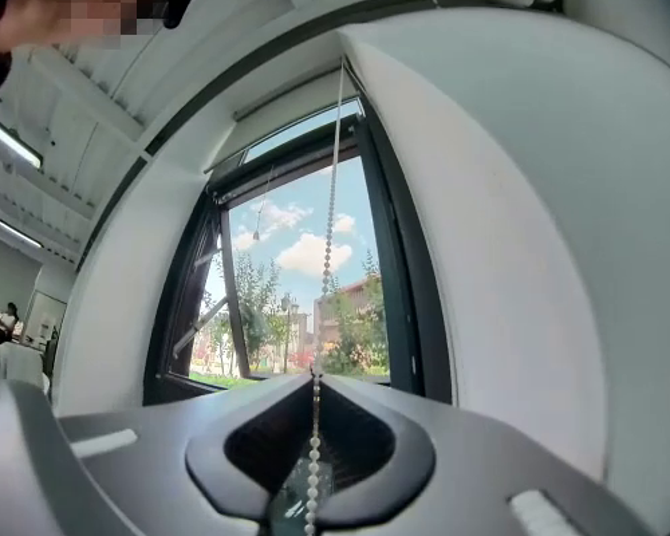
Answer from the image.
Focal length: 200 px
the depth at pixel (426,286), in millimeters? 272 mm from the camera.
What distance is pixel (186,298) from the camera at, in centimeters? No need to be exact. That's 58 cm.
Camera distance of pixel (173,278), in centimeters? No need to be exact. It's about 56 cm away.
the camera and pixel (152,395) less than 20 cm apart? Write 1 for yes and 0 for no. 0
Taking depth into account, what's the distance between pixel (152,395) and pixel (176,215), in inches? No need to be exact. About 25 in.
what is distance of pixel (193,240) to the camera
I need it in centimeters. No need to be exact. Depth: 65 cm.
